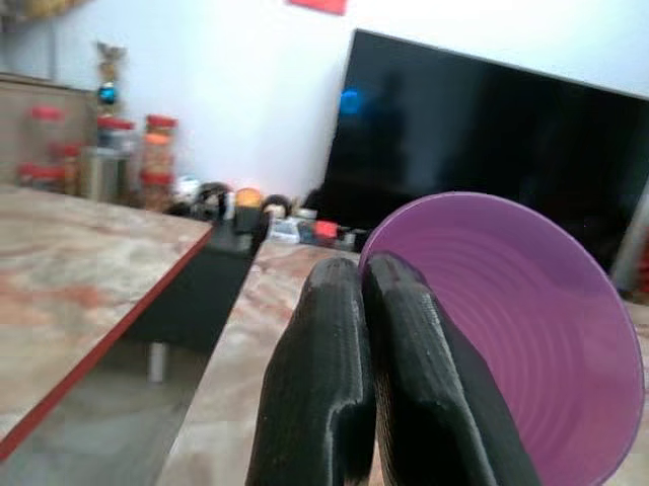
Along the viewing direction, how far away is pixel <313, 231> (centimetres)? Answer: 125.5 centimetres.
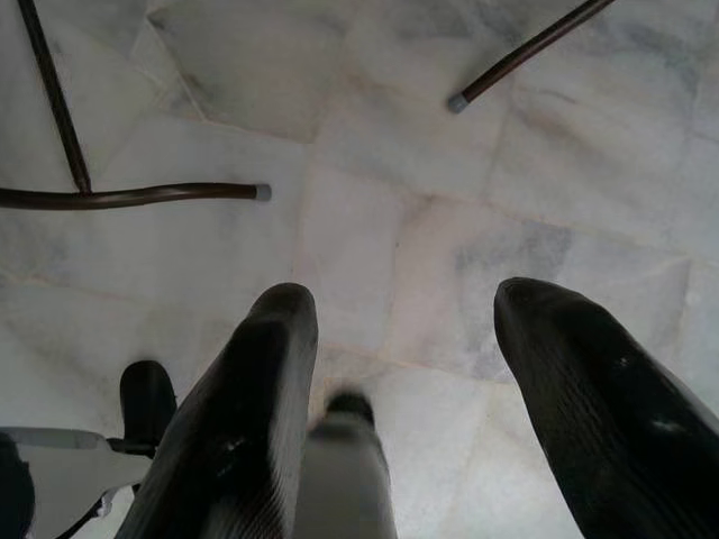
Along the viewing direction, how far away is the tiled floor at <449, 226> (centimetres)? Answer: 66.7 centimetres.
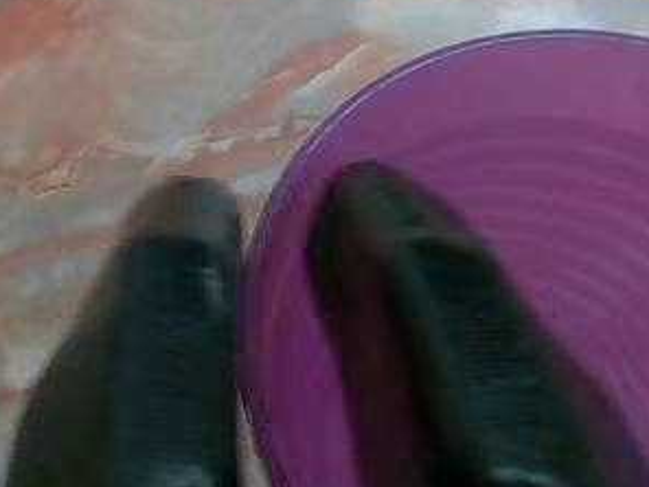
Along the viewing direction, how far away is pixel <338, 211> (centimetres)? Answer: 9.6 centimetres.
